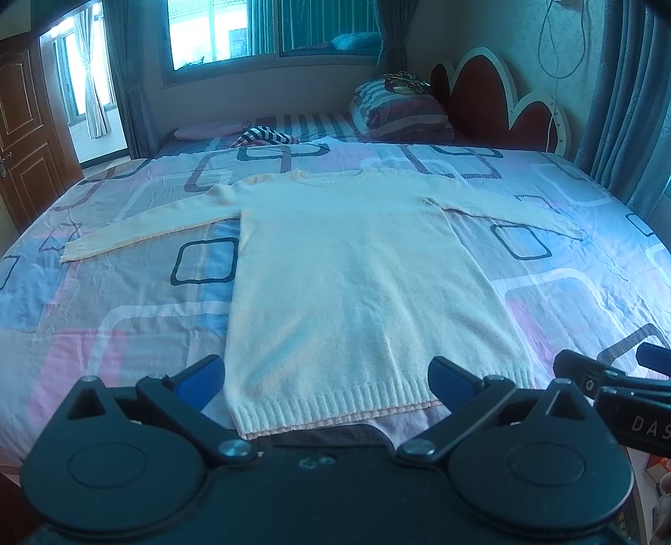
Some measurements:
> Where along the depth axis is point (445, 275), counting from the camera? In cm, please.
~43.4 cm.
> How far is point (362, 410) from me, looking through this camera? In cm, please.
~28.5 cm.
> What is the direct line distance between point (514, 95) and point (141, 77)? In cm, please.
~240.8 cm.
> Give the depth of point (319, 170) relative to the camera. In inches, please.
~27.6 in.
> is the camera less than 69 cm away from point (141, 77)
No.
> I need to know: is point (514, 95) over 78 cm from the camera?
Yes.
